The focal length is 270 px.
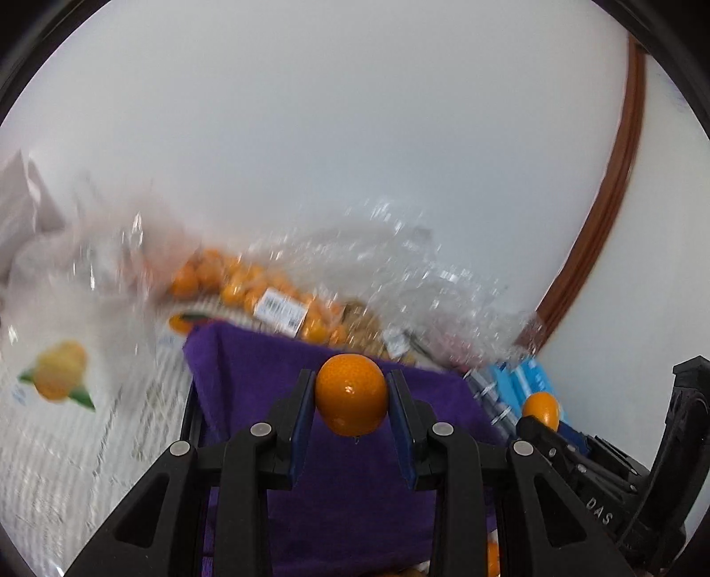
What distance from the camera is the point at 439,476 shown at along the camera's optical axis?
6.3 cm

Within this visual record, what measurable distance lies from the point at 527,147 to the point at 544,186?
0.102m

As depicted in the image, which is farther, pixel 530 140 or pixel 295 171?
pixel 530 140

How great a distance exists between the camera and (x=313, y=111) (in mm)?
290

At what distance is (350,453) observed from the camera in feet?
0.716

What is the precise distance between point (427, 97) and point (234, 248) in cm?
35.8

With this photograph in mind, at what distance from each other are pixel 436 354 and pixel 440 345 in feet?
0.079

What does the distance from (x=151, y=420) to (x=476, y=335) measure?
51.1cm

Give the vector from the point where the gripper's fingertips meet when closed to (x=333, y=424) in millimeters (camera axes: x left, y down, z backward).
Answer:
(7, 14, 24)

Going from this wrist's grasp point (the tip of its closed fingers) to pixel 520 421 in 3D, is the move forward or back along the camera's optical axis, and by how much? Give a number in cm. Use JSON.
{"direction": "forward", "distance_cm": 2.2}

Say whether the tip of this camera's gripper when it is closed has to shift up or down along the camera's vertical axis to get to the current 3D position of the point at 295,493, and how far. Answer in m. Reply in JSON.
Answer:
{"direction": "down", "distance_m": 0.102}

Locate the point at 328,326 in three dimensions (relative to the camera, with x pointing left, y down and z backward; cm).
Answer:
(2.7, 2.3, -33.0)

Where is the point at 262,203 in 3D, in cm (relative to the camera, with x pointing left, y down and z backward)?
(11.9, -14.2, -34.2)

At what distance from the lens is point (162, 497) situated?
46mm

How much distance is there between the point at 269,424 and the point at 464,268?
0.486 meters

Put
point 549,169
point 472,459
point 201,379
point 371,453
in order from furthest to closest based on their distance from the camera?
point 549,169 > point 371,453 > point 201,379 > point 472,459

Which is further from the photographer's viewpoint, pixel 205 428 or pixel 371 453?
pixel 371 453

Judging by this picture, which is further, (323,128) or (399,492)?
(323,128)

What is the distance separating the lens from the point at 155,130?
24.0 cm

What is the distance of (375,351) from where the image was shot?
13.52 inches

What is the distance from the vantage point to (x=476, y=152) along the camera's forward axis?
0.365 metres

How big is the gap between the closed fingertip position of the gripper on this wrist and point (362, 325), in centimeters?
23.5

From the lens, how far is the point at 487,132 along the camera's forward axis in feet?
1.137

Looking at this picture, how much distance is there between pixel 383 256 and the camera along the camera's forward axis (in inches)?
15.87

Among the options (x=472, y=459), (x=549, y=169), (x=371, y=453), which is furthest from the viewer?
(x=549, y=169)

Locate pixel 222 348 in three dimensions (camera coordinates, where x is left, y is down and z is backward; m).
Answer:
(0.114, 0.036, -0.223)

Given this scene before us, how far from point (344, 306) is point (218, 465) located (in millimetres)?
313
